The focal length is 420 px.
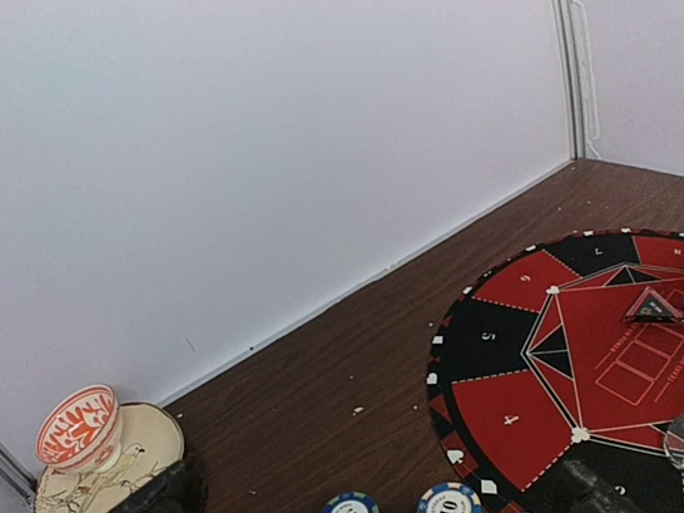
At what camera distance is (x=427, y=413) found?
1.170 ft

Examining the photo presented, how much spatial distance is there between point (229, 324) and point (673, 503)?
0.50 meters

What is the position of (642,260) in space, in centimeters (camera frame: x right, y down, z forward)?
(38.2, 0.1, 44.5)

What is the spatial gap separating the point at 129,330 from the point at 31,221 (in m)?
0.17

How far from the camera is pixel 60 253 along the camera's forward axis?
1.278 feet

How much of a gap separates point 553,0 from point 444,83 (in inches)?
15.86

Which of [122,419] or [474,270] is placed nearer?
[122,419]

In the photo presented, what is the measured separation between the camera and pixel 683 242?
1.468 ft

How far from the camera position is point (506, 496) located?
26.0 centimetres

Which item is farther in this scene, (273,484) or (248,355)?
(248,355)

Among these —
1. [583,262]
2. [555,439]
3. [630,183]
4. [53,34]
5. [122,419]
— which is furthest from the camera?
[630,183]

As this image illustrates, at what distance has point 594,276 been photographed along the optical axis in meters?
0.45

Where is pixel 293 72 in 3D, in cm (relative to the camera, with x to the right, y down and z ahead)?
(-6.1, -22.3, 47.9)

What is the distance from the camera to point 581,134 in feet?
2.69

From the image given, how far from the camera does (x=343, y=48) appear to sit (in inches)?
19.84

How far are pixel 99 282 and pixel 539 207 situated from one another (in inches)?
25.69

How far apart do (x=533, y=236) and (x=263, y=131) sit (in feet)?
1.32

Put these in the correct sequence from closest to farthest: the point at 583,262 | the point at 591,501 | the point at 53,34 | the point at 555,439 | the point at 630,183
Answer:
1. the point at 591,501
2. the point at 555,439
3. the point at 53,34
4. the point at 583,262
5. the point at 630,183

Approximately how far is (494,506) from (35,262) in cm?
49.0

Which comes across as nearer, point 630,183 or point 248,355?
point 248,355

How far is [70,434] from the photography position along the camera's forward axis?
387 millimetres

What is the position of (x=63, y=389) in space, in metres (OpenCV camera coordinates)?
(-0.339, 0.155, 0.418)

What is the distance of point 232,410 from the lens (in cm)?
42.9
